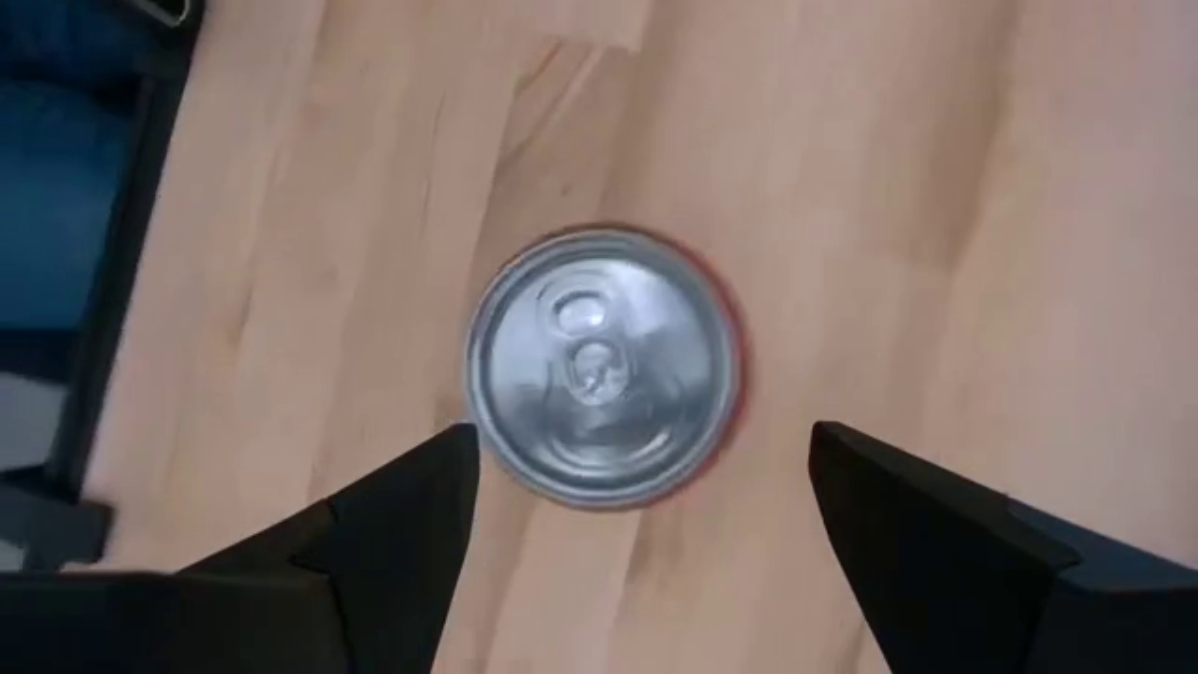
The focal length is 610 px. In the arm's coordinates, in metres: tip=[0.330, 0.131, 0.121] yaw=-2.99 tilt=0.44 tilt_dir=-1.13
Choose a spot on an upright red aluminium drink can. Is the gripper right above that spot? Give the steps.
Upright red aluminium drink can: pixel (603, 367)
Spot straight below the gripper: (664, 408)
Offset right in the image: about -0.024 m
Offset up in the image: about 0.016 m
Image right, in the arm's axes = (cos(yaw), sin(yaw)) = (cos(-2.99), sin(-2.99)) = (-0.989, -0.151)
Image up, in the arm's axes = (-sin(yaw), cos(yaw)) = (0.151, -0.989)
Move = offset right * image right + offset up * image up = -0.024 * (-0.989, -0.151) + 0.016 * (0.151, -0.989) = (0.026, -0.012) m
Target = tip + move = (0.330, 0.131) + (0.026, -0.012) = (0.356, 0.119) m
Distance to move = sqrt(0.026^2 + (-0.012)^2) = 0.029 m
Lined up (within 0.02 m)? 0.029 >= 0.02, so no
